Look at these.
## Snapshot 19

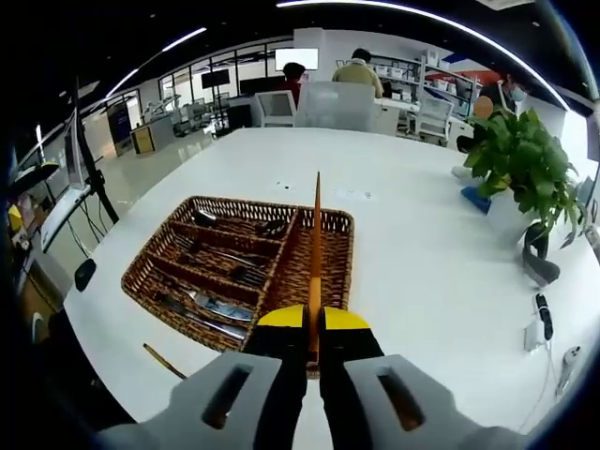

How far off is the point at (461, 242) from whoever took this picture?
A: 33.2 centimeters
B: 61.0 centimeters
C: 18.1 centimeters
A
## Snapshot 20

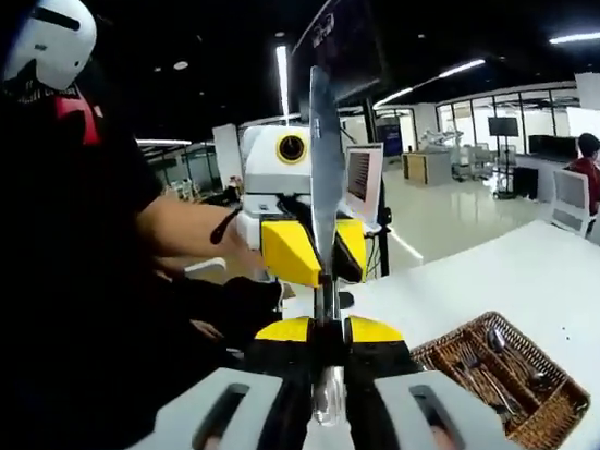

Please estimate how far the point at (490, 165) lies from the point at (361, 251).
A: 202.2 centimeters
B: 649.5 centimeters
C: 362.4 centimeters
B
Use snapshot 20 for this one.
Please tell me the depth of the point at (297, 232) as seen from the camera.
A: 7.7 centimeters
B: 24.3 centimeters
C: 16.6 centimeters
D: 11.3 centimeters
D
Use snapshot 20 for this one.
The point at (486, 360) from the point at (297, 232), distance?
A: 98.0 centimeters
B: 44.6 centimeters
B
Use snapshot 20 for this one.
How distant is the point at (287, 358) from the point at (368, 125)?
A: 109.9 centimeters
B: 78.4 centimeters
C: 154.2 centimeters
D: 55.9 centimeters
B
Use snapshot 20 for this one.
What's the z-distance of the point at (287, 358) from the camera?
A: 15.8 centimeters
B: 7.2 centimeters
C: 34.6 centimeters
B
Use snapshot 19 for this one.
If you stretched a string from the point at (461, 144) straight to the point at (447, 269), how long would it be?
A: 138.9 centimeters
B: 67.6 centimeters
A
